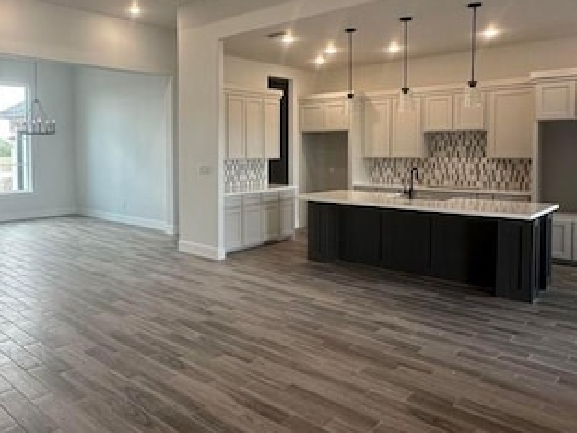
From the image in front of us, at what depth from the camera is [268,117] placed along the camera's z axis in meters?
7.47

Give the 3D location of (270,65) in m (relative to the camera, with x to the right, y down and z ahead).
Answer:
(-0.38, -2.66, 8.16)

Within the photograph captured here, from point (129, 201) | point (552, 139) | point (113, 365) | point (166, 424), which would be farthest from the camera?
point (129, 201)

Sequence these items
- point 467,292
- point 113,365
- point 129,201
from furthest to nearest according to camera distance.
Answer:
1. point 129,201
2. point 467,292
3. point 113,365

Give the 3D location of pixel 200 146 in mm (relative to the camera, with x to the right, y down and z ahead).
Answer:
(-1303, -1010, 6567)

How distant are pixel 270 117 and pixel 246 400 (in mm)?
5231

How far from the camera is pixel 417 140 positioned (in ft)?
27.2

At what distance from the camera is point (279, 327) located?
4264mm

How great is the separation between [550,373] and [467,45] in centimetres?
541

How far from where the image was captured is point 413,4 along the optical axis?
16.4 ft

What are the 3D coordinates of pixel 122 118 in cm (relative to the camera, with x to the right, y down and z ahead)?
(-337, -197, 889)

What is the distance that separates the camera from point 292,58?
26.2ft

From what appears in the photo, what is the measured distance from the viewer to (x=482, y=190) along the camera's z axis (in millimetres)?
8270

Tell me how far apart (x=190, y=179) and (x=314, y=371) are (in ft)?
12.9

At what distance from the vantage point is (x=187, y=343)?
376cm

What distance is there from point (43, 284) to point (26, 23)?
3.48m

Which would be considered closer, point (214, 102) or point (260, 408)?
point (260, 408)

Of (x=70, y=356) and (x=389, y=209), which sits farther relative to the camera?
(x=389, y=209)

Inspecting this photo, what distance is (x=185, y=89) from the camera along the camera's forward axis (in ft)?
21.5

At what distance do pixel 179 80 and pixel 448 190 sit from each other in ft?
15.4

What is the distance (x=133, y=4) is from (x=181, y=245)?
140 inches

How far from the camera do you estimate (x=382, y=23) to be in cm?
583
